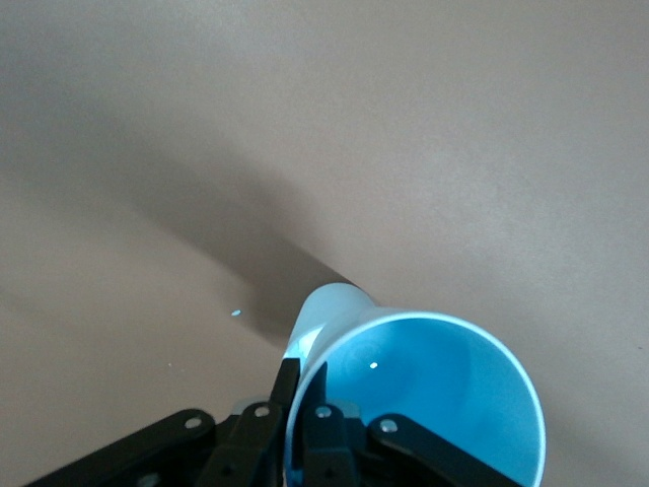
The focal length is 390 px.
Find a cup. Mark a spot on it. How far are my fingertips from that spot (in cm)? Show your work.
Where the fingertips would meet: at (303, 396), depth ≈ 16.4 cm
Cup: at (429, 367), depth ≈ 18.9 cm
Forward = object depth − fingertip depth = 18.9 − 16.4 = 2.5 cm
Right of the fingertips ≈ 5.9 cm
Down from the fingertips ≈ -0.4 cm
Straight-line distance = √(forward² + right² + down²) = √(2.5² + 5.9² + (-0.4)²) = 6.4 cm
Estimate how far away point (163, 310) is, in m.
0.299
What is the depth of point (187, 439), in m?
0.104
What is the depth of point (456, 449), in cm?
10.0
